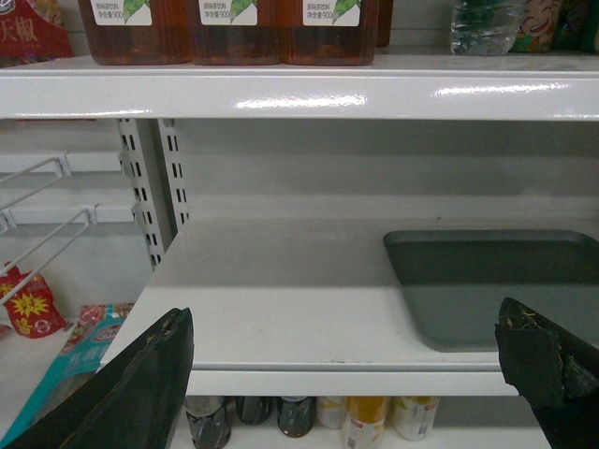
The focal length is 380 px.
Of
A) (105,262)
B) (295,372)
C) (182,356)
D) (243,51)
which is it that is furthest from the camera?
(105,262)

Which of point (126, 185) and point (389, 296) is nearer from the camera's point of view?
point (389, 296)

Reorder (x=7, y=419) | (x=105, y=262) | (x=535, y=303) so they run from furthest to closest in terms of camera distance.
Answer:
1. (x=105, y=262)
2. (x=7, y=419)
3. (x=535, y=303)

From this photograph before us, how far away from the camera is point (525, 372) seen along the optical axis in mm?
89

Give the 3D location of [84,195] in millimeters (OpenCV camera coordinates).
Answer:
(-384, -64, 643)

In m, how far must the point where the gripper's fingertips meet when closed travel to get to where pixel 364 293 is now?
0.411

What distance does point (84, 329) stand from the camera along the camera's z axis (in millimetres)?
730

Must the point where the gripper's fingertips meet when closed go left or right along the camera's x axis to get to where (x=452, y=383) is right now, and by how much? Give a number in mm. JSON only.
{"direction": "right", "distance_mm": 142}

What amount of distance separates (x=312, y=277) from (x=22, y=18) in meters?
0.482

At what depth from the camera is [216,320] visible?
0.461 m

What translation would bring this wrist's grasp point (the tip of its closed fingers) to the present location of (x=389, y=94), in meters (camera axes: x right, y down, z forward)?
(0.045, -0.115, 0.151)

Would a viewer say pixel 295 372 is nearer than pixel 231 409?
Yes

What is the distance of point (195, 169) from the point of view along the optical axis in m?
0.644

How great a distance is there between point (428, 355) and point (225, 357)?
220 mm

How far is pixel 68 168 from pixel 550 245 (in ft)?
2.581

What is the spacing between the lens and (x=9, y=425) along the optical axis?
1.908ft

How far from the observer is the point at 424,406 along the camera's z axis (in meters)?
0.568

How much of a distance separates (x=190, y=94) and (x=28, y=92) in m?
0.104

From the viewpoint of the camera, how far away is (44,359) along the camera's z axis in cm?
69.4

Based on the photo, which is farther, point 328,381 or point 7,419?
point 7,419

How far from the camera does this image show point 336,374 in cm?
39.6

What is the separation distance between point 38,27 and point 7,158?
232mm

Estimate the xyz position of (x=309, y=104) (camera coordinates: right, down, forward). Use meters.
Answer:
(0.000, -0.087, 0.255)

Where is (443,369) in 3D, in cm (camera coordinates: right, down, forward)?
(14.2, 14.6, 39.9)

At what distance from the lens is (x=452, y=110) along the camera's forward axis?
0.254 meters

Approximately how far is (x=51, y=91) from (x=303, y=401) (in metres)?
0.514

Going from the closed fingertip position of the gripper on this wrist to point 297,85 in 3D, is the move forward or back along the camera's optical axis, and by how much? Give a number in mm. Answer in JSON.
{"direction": "forward", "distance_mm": 151}
